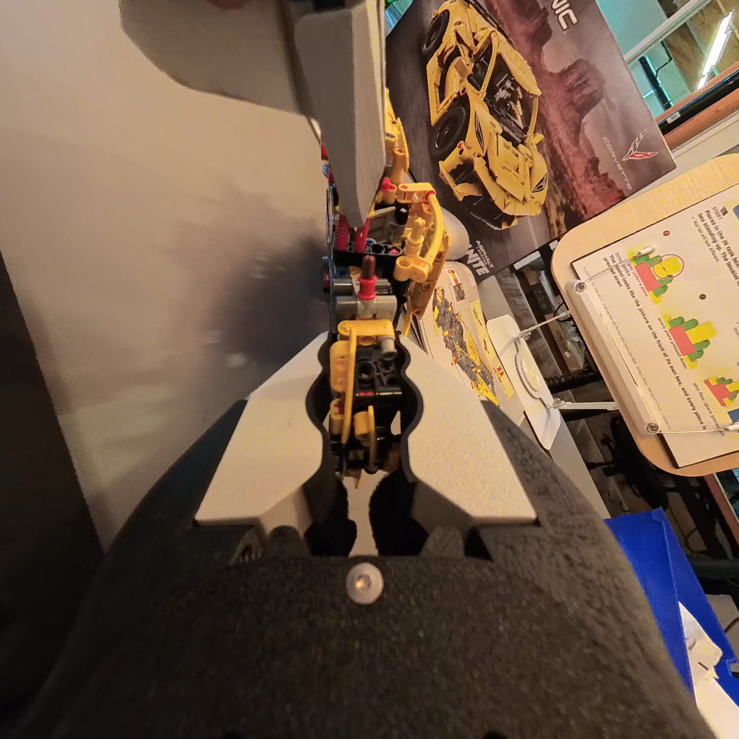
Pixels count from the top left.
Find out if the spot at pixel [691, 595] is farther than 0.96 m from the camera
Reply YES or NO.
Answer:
NO
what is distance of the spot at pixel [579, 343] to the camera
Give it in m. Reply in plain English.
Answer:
Relative to the camera, the spot at pixel [579, 343] sits at a depth of 3.596 m.
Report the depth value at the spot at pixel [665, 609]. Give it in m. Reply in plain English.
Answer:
The distance between the camera and the spot at pixel [665, 609] comes out to 0.292 m.
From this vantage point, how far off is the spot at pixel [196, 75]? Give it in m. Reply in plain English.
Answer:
The z-distance from the camera to the spot at pixel [196, 75] is 0.080 m.
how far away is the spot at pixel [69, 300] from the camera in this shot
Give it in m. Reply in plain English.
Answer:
The camera sees the spot at pixel [69, 300] at a depth of 0.140 m.
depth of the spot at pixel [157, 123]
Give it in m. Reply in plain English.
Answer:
The spot at pixel [157, 123] sits 0.206 m from the camera.
